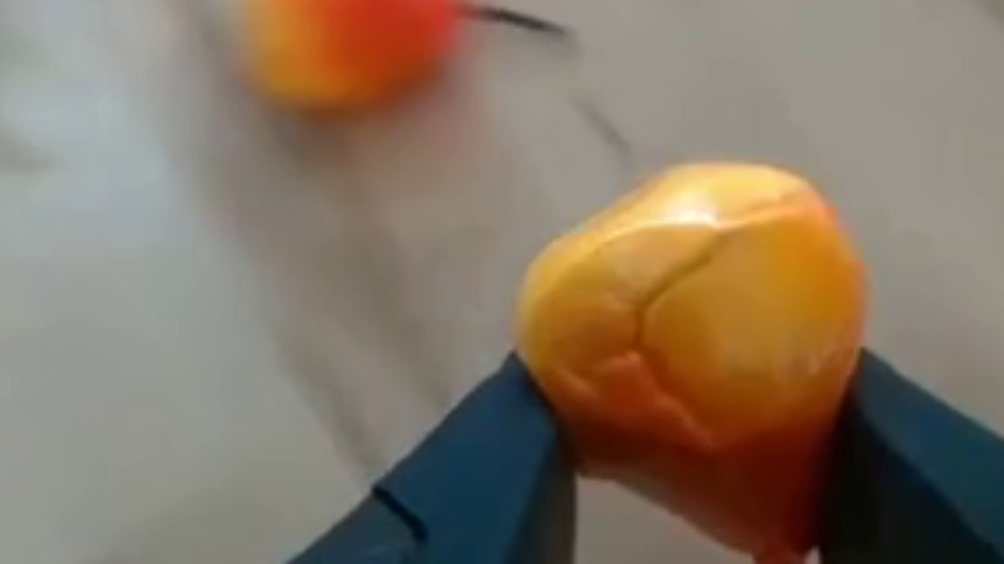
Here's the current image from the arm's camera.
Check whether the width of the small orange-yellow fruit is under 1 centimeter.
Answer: No.
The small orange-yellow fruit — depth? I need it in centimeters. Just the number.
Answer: 8.8
